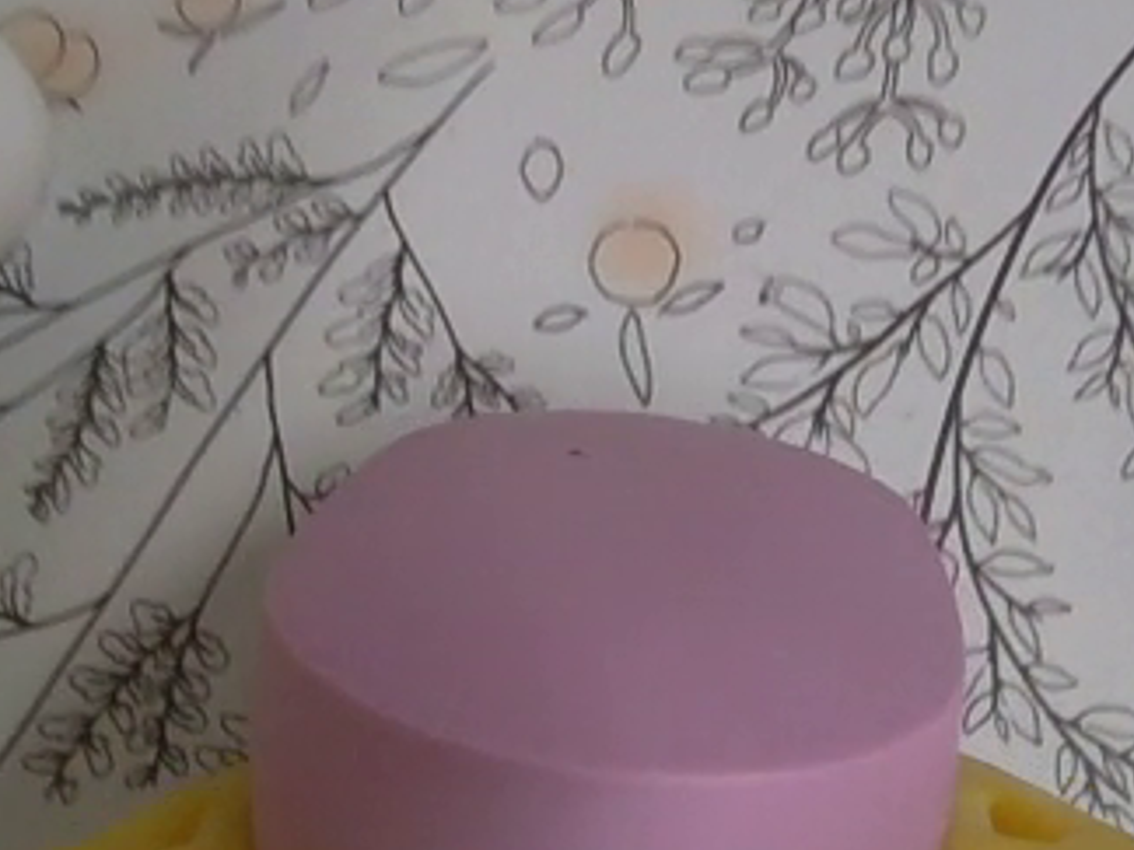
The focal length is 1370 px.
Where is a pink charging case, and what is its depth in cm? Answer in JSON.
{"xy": [607, 701], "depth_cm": 6.2}
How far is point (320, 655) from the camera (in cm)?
6.5
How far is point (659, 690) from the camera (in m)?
0.063
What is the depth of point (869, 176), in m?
0.138
